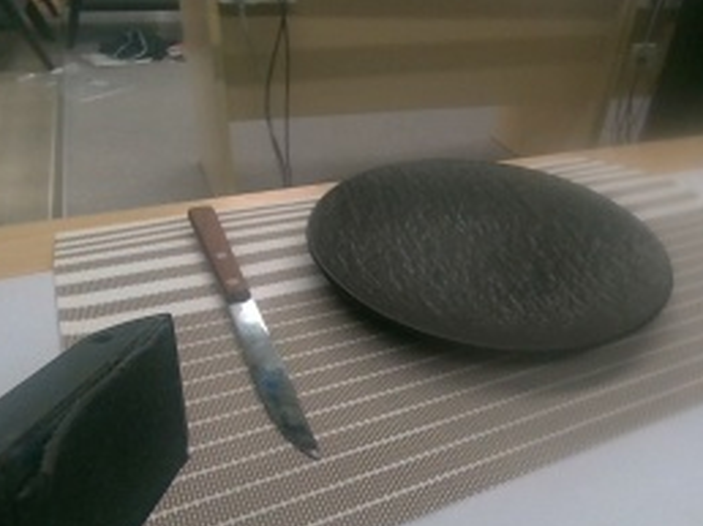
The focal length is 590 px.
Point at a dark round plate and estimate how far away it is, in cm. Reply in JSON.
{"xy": [478, 249], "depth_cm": 35.9}
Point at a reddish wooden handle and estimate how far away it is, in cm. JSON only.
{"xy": [205, 219], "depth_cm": 35.6}
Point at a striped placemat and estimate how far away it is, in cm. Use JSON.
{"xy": [437, 418], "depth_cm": 25.7}
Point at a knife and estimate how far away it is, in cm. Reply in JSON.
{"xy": [260, 358], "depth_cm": 27.5}
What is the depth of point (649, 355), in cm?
30.6
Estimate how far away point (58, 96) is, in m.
2.303
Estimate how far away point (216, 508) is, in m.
0.212
